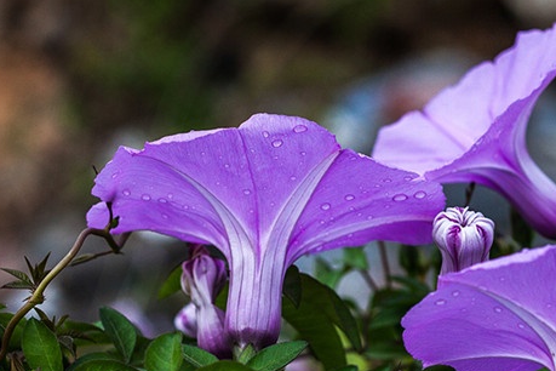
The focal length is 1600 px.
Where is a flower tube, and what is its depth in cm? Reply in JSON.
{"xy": [262, 204], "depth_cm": 32.0}
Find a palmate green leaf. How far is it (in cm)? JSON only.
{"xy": [320, 320], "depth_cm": 34.7}
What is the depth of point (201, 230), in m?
0.330
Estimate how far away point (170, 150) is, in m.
0.309
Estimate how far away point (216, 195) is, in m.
0.318
